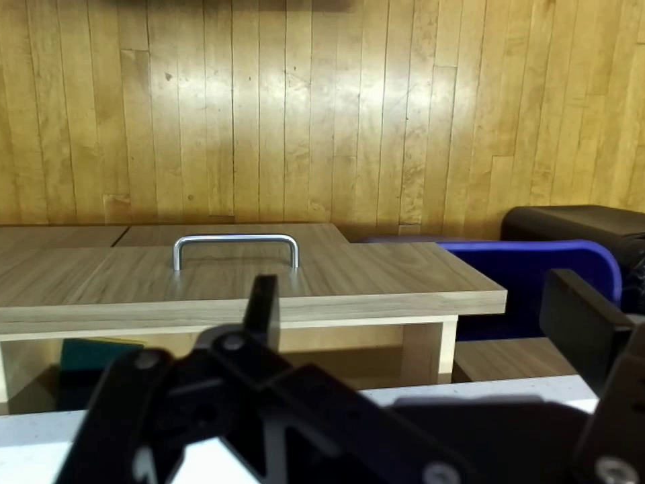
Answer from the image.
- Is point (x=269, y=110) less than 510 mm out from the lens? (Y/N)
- N
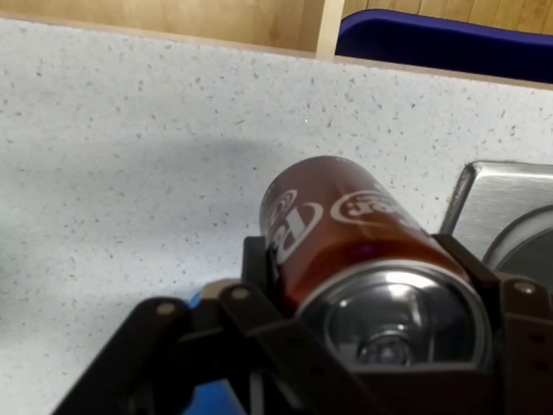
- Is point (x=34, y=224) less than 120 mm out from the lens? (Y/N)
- N
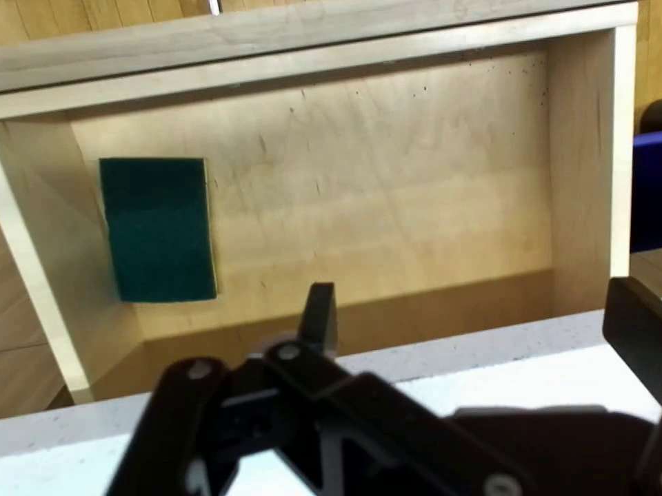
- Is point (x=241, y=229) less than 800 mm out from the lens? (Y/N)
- Y
